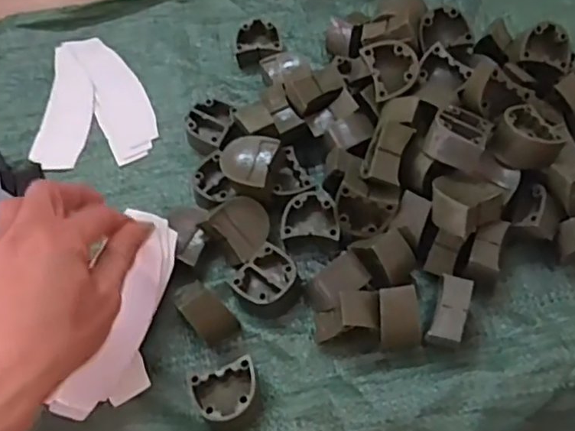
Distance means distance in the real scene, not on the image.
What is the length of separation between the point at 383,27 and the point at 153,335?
12.11 inches

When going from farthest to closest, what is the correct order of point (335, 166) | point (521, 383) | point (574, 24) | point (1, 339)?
point (574, 24)
point (335, 166)
point (521, 383)
point (1, 339)

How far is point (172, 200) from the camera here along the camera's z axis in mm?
482

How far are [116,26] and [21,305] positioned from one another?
34.2cm

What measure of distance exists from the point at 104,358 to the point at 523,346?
0.289m

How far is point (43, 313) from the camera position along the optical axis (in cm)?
32.6

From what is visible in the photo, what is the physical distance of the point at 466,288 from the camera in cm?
38.2

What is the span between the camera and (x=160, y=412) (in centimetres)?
39.3

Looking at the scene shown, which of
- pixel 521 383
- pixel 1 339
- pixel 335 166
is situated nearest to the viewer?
pixel 1 339

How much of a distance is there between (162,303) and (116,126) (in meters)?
0.179

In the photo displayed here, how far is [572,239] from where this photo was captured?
0.399 m

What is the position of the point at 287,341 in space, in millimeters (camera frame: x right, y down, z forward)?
(0, 90, 416)

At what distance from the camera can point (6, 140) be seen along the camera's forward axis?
1.715ft

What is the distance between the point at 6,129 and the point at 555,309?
480mm

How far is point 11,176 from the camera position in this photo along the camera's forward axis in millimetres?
504

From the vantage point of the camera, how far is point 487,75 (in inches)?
17.02

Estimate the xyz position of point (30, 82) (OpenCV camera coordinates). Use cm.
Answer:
(-23.9, -12.4, 55.6)

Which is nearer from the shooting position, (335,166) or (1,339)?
(1,339)

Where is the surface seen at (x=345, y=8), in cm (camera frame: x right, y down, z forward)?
(5.7, -20.4, 56.7)

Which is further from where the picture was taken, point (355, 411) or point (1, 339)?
point (355, 411)

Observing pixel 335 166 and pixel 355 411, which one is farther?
pixel 335 166

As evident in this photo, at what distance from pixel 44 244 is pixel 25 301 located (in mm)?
33

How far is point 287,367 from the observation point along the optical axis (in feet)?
1.341
